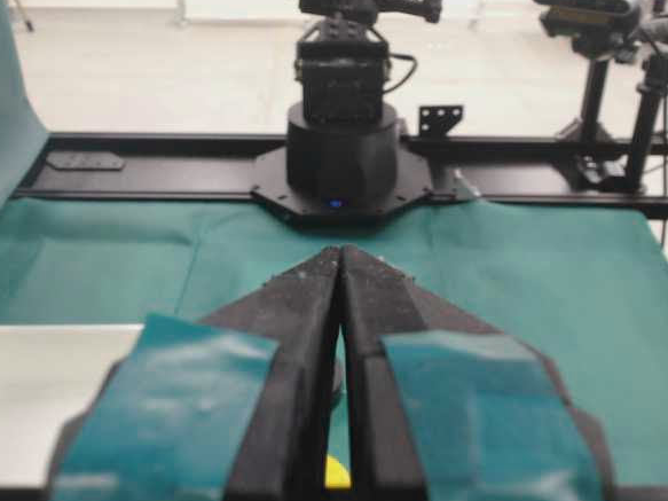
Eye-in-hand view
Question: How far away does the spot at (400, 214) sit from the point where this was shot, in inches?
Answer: 31.0 inches.

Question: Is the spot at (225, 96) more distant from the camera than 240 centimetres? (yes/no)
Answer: Yes.

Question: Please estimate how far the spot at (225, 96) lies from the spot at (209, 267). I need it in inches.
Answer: 105.0 inches.

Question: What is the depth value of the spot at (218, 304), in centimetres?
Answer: 65.6 centimetres.

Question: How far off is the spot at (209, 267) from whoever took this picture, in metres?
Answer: 0.708 metres.

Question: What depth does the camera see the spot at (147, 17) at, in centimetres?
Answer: 446.3 centimetres.

